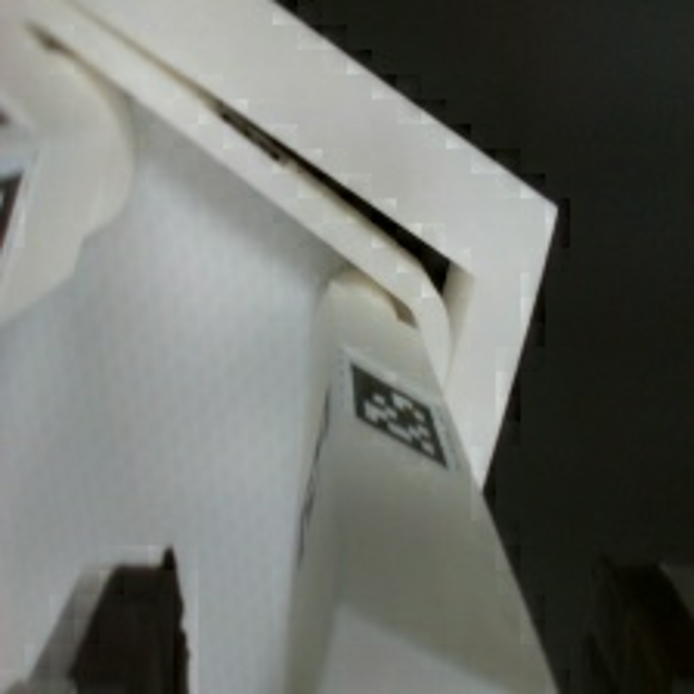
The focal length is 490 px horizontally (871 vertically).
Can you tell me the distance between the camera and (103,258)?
0.177m

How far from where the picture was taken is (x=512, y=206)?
15.8 cm

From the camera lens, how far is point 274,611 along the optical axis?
200 mm

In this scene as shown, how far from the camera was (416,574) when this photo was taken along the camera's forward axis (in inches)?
2.66

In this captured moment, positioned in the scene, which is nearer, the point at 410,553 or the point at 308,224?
the point at 410,553

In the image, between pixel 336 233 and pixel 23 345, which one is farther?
pixel 23 345

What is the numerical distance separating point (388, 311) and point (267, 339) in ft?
0.162

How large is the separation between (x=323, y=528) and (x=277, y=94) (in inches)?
3.73

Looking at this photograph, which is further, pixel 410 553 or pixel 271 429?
pixel 271 429

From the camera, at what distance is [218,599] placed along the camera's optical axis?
19.8cm

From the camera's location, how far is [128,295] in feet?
0.587

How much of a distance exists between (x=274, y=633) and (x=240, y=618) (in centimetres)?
1.4

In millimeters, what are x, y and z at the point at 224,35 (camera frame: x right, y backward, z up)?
(-38, -146, 51)

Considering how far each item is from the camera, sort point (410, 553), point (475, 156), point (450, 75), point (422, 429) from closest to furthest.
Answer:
point (410, 553)
point (422, 429)
point (475, 156)
point (450, 75)

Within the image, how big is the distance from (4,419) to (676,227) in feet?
0.846

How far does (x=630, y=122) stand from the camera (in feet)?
0.595

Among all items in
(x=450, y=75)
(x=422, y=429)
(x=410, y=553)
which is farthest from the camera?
(x=450, y=75)

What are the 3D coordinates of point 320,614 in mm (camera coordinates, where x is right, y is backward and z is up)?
(-4, -66, -21)

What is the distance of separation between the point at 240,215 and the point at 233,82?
0.113 feet

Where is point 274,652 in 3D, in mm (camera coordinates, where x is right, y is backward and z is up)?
(-32, -203, -72)

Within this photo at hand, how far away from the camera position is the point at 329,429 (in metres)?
0.093

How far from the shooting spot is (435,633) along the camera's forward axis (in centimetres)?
6.0

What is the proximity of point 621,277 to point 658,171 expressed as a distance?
0.99 inches
